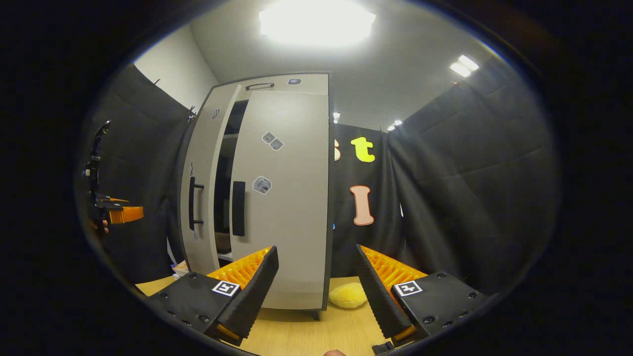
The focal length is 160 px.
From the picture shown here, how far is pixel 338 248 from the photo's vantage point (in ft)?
3.29

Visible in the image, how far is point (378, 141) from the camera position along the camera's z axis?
132.0 cm

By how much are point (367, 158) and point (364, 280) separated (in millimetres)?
1226

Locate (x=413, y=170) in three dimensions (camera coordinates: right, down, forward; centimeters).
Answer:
(66.8, -9.2, 95.8)

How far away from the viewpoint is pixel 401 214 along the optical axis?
106.2 cm

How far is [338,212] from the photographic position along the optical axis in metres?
1.06

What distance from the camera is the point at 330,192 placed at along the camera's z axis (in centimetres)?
39.2

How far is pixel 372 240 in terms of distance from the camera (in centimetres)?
104.3

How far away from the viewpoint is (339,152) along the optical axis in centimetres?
120.6

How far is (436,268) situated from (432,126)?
96.5 centimetres

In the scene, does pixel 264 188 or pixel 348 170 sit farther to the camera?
pixel 348 170

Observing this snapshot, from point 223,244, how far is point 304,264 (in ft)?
0.95

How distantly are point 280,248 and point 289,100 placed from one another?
18.66 inches

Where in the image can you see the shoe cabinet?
(306, 198)

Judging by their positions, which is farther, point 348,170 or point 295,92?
point 348,170

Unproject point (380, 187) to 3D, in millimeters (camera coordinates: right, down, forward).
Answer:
(489, 50, 1164)

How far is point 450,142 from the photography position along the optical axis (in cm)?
62.1

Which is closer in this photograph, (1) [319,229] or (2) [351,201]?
(1) [319,229]
